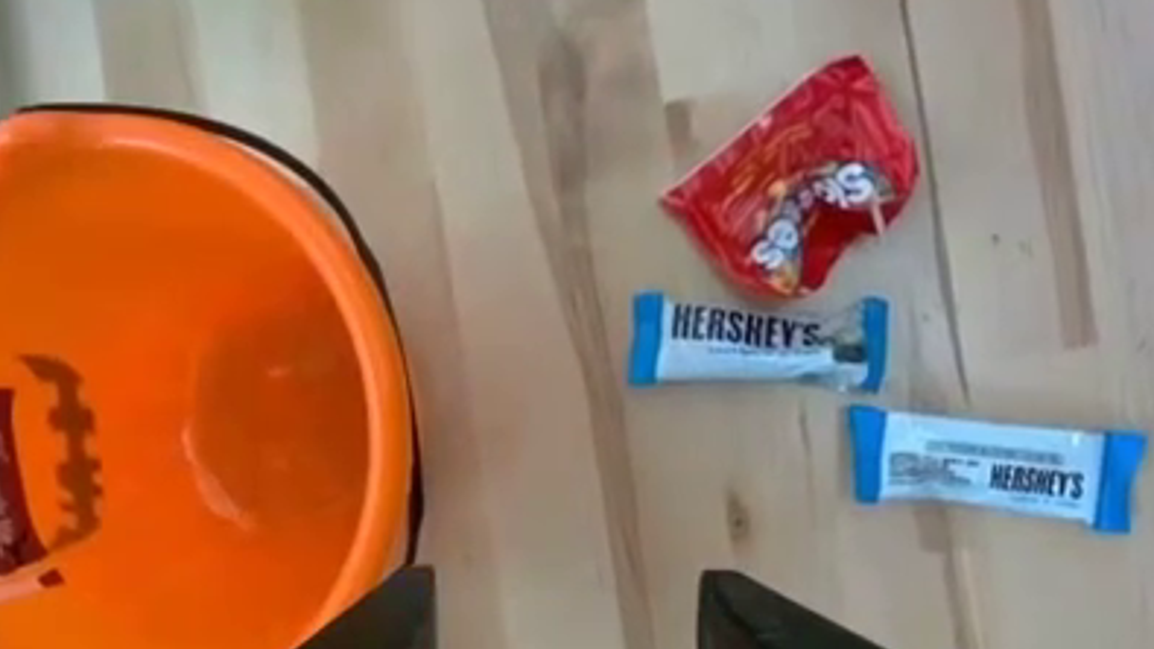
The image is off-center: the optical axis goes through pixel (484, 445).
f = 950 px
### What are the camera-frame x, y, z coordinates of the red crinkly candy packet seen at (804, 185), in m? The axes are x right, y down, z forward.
[0.108, -0.087, 0.318]

